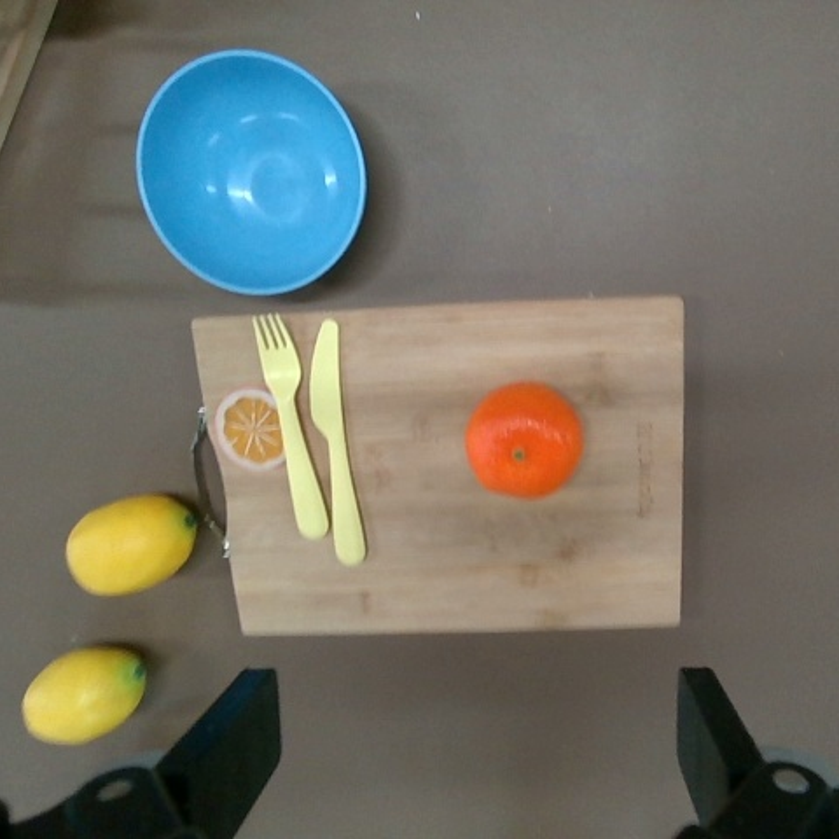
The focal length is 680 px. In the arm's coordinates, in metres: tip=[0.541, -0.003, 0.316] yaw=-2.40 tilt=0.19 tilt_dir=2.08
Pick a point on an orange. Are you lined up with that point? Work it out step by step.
Orange: pixel (521, 439)
Where the gripper would land: (524, 414)
Offset right in the picture: about -0.001 m
Offset up in the picture: about -0.015 m
Picture right, in the arm's axes = (cos(yaw), sin(yaw)) = (cos(-2.40), sin(-2.40)) = (-0.737, -0.675)
Picture up, in the arm's axes = (-sin(yaw), cos(yaw)) = (0.675, -0.737)
Move = offset right * picture right + offset up * picture up = -0.001 * (-0.737, -0.675) + (-0.015) * (0.675, -0.737) = (-0.009, 0.012) m
Goal = tip + move = (0.541, -0.003) + (-0.009, 0.012) = (0.532, 0.009) m
Length of the move = sqrt((-0.009)^2 + 0.012^2) = 0.015 m
Lined up (within 0.02 m)? 0.015 < 0.02, so yes
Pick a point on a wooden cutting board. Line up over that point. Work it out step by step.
Wooden cutting board: pixel (457, 579)
Where the gripper would land: (524, 414)
Offset right in the picture: about -0.052 m
Offset up in the picture: about -0.135 m
Picture right, in the arm's axes = (cos(yaw), sin(yaw)) = (cos(-2.40), sin(-2.40)) = (-0.737, -0.675)
Picture up, in the arm's axes = (-sin(yaw), cos(yaw)) = (0.675, -0.737)
Move = offset right * picture right + offset up * picture up = -0.052 * (-0.737, -0.675) + (-0.135) * (0.675, -0.737) = (-0.053, 0.135) m
Goal = tip + move = (0.541, -0.003) + (-0.053, 0.135) = (0.488, 0.132) m
Length of the move = sqrt((-0.053)^2 + 0.135^2) = 0.145 m
Lined up to begin with (within 0.02 m)? 0.145 >= 0.02, so no
